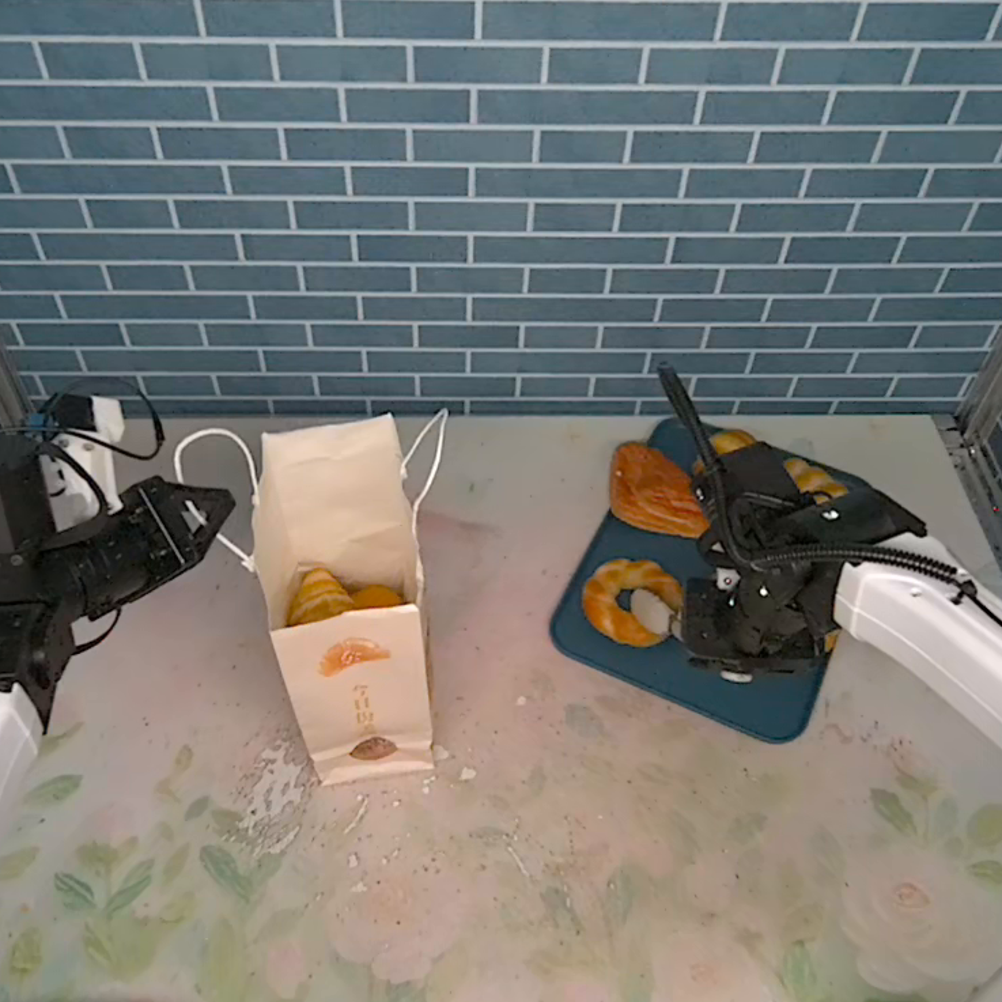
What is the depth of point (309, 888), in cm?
88.0
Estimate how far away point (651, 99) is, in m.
0.962
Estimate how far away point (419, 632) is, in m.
0.766
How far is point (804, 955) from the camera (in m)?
0.841
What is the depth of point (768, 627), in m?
0.735
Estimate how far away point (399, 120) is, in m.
0.980
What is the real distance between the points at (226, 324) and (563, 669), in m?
0.565
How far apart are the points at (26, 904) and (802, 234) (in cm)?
100.8
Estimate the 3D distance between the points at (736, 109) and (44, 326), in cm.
80.7
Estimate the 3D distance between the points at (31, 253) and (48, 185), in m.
0.101
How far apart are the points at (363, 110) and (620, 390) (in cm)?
47.5
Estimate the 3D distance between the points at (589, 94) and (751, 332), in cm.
36.5
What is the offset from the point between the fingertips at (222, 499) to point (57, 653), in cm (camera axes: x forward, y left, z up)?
-19.8, 4.7, -9.0
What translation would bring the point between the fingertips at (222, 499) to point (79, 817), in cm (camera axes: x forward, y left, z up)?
14.7, 16.7, -29.0
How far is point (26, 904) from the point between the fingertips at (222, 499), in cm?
41.0
